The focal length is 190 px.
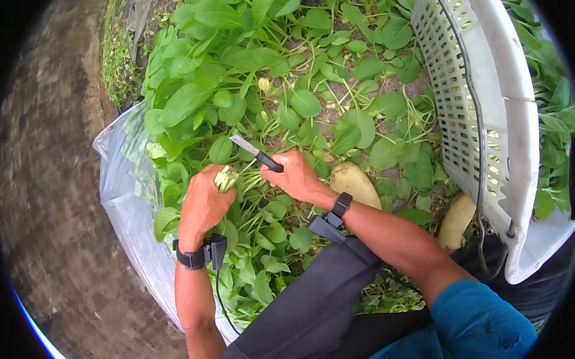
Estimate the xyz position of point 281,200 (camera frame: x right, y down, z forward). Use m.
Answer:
(-0.015, 0.051, 0.464)

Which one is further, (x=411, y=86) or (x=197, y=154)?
(x=197, y=154)

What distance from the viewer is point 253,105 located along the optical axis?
443 millimetres

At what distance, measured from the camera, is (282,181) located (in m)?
0.375

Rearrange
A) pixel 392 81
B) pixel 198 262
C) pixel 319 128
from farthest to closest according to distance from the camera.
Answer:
pixel 319 128, pixel 392 81, pixel 198 262

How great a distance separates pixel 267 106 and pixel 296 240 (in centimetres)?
34.6

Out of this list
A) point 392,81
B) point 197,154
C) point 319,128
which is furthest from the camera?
point 197,154

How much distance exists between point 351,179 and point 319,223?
0.134 metres

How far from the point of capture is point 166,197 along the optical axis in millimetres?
371

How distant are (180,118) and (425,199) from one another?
1.778 ft

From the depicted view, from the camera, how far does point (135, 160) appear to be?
83.5cm

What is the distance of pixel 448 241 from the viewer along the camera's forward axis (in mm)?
315

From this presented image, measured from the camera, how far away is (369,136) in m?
0.351

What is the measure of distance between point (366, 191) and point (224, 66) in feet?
1.290

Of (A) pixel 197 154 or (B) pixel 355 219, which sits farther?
(A) pixel 197 154

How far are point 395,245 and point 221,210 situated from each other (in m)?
0.296

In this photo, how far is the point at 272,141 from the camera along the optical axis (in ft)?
1.643

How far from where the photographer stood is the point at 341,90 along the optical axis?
0.369 m

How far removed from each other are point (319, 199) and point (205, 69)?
0.334 m

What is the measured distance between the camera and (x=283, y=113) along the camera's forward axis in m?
0.402

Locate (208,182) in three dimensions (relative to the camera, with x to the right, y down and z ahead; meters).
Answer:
(-0.132, 0.006, 0.306)

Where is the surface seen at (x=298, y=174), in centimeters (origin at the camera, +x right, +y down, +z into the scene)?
(2.0, -0.9, 35.5)
